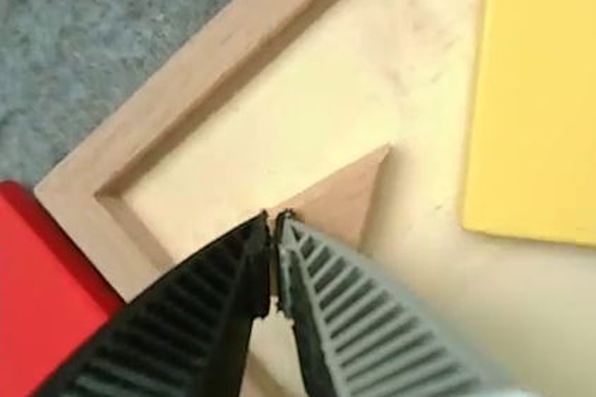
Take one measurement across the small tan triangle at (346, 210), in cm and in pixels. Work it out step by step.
Actual span: about 1.3 cm
Endpoints: (328, 177), (360, 235)
Span in the image = sqrt((360 - 328)^2 + (235 - 177)^2) = 66 px
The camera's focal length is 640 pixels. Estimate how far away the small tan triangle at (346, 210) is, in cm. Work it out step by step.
Distance = focal length * actual span / span in the image = 640 * 1.3 / 66 = 12.6 cm
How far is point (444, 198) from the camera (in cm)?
12.7
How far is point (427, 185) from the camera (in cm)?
12.7
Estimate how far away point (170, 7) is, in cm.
13.1
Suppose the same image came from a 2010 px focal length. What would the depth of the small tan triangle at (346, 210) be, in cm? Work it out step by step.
Distance = focal length * actual span / span in the image = 2010 * 1.3 / 66 = 39.6 cm
